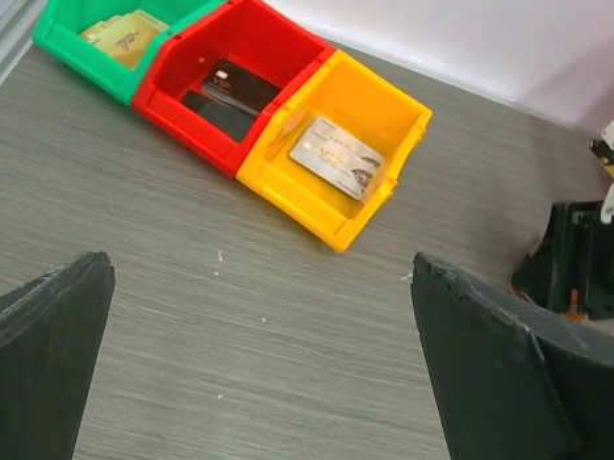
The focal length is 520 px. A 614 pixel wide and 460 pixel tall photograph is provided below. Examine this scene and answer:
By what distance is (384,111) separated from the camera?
536 millimetres

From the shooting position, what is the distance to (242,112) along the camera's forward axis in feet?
1.761

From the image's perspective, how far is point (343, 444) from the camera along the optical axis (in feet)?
1.304

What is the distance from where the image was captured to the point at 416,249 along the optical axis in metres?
0.527

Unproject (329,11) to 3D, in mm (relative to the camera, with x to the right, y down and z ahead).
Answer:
(30, -294, 681)

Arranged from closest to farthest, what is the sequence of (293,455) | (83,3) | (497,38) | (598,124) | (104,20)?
(293,455) < (83,3) < (104,20) < (497,38) < (598,124)

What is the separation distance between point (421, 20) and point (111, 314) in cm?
54.2

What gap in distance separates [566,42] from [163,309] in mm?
617

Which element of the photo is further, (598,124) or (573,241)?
(598,124)

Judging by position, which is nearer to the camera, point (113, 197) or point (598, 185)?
point (113, 197)

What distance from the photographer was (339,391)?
419 millimetres

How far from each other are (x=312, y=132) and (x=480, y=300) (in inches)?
18.09

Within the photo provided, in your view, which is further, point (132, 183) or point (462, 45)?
point (462, 45)

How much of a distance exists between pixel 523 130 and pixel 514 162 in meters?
0.074

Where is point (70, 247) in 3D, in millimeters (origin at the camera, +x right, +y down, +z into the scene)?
(-189, 14, 401)

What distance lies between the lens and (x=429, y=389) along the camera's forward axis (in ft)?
1.468

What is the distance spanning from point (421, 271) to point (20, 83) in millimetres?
467

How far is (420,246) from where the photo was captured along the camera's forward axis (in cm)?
53.1

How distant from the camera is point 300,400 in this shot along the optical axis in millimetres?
403

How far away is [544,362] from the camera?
8.3cm

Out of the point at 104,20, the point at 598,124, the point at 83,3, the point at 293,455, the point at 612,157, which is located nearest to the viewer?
the point at 293,455

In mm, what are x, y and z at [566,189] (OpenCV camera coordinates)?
(326, -51, 669)

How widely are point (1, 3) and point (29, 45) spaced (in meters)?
0.093
